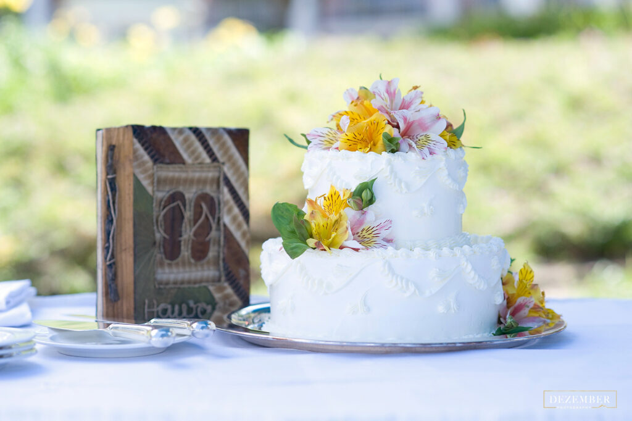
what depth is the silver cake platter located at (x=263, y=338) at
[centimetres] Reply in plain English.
In camera coordinates, the silver cake platter located at (x=263, y=338) has a depth of 101.5 centimetres.
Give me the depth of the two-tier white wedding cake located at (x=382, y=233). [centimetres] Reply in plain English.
The two-tier white wedding cake located at (x=382, y=233) appears at a camera distance of 106.4 centimetres.
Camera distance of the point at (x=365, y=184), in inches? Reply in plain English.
Seen from the camera, the point at (x=365, y=184) lies at a depth of 41.6 inches.
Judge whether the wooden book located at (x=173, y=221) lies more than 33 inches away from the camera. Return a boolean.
True
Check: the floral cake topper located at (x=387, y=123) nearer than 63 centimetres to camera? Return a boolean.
False
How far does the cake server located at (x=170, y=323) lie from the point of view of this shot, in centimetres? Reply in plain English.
Seen from the camera, the cake server located at (x=170, y=323) lies at a depth of 100.7 centimetres.
